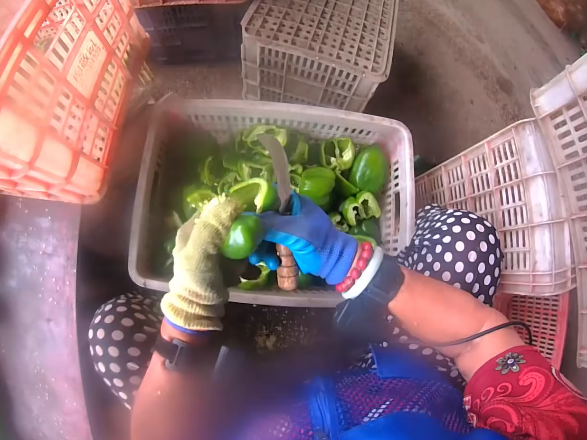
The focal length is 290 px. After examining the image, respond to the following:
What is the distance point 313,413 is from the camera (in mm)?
240

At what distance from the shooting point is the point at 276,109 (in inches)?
20.49

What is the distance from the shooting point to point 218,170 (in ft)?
1.79

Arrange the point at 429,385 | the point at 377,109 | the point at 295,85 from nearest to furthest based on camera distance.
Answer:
the point at 429,385 → the point at 295,85 → the point at 377,109

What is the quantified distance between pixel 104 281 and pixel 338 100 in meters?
0.71

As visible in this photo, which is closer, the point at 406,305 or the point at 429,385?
the point at 429,385

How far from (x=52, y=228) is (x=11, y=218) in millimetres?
137

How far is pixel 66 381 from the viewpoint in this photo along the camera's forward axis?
0.34m

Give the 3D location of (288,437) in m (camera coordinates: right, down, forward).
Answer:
(-0.001, 0.206, 0.219)

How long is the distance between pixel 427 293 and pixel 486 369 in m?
0.11

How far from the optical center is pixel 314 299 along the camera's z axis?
480 millimetres

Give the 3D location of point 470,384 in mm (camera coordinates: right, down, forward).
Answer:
(182, 166, 220)

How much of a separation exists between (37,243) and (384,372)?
568mm

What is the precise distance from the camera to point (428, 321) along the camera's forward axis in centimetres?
29.4

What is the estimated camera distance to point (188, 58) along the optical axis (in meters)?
0.80

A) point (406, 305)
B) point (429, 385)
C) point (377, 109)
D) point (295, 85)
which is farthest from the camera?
point (377, 109)

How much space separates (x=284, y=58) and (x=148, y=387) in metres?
0.65

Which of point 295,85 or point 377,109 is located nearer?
point 295,85

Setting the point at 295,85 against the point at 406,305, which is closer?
the point at 406,305

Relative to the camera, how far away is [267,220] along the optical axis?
11.29 inches

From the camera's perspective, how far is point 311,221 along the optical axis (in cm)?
29.9

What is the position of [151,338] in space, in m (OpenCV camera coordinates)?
(-0.164, 0.141, 0.293)

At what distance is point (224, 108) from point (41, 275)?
0.46 meters
